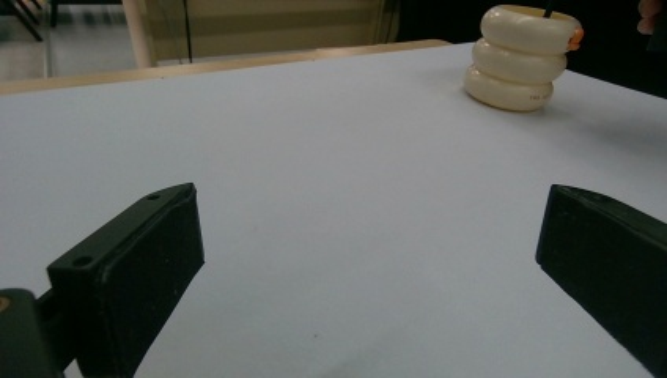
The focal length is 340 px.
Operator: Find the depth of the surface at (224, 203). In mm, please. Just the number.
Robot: 221
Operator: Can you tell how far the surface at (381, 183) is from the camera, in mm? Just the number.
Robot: 258
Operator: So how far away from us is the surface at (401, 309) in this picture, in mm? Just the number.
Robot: 172
